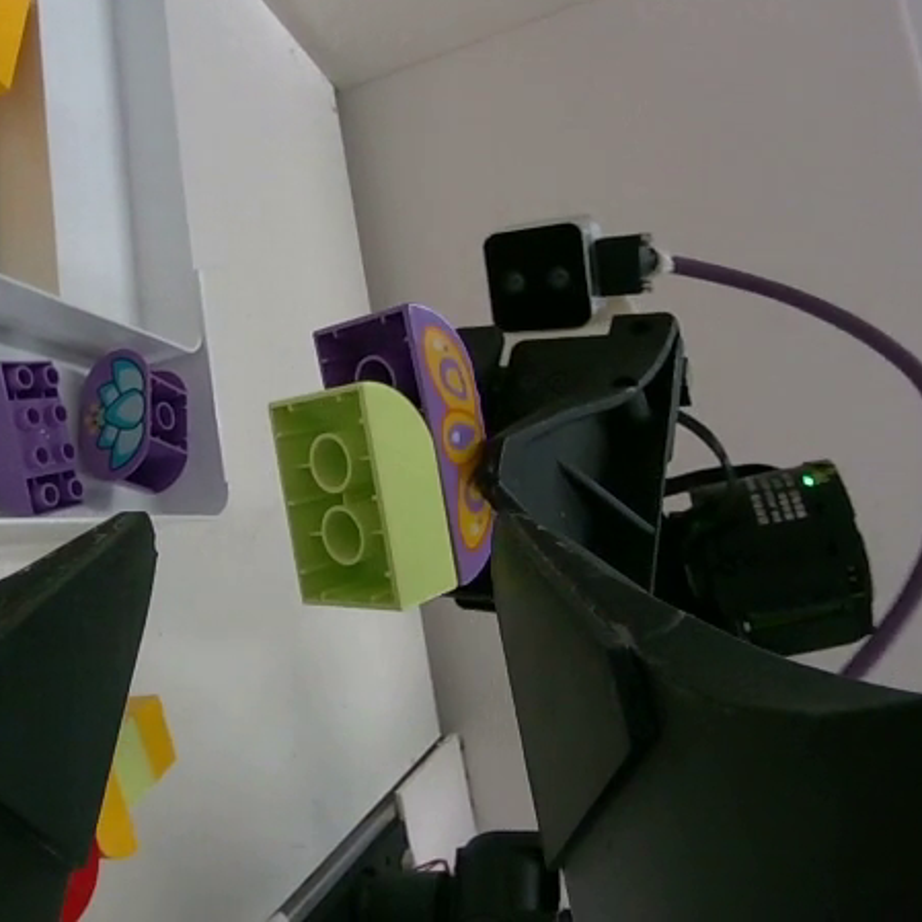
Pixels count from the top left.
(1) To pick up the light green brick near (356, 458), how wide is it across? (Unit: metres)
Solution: 0.034 metres
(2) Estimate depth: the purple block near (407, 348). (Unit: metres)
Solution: 0.179 metres
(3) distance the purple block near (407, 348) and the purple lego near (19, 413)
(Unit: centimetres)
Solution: 19.7 centimetres
